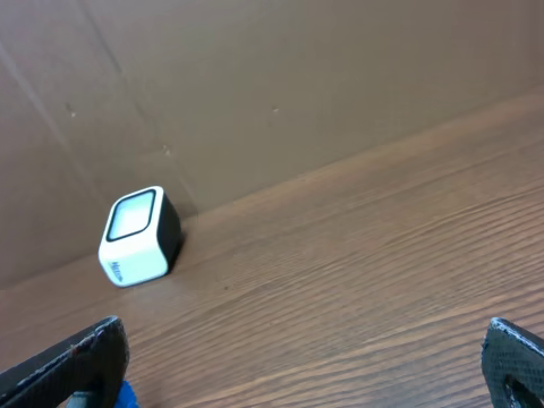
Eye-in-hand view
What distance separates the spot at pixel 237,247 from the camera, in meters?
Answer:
Roughly 0.512 meters from the viewpoint.
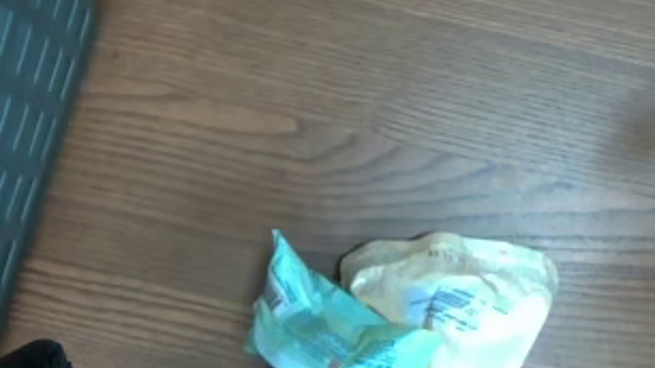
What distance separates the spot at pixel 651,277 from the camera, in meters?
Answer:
Roughly 0.440 meters from the viewpoint.
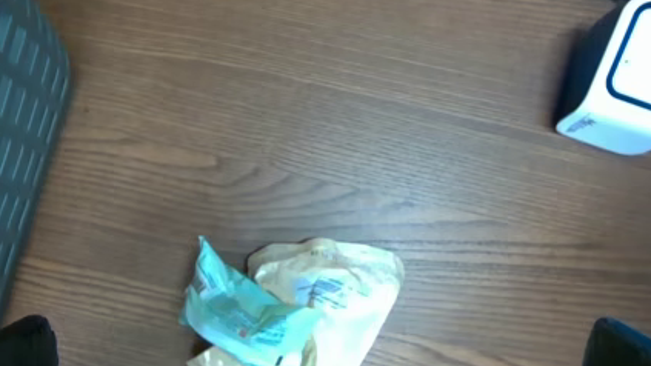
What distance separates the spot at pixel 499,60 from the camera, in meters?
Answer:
Roughly 0.497 meters from the viewpoint.
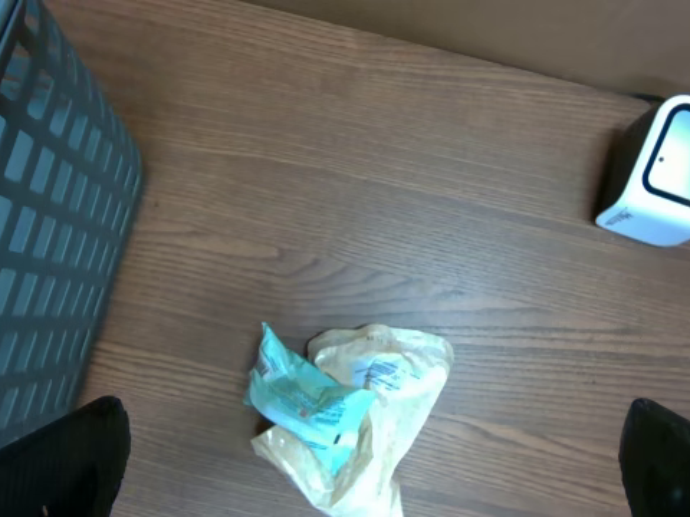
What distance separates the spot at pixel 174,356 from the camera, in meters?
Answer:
Roughly 0.447 meters from the viewpoint.
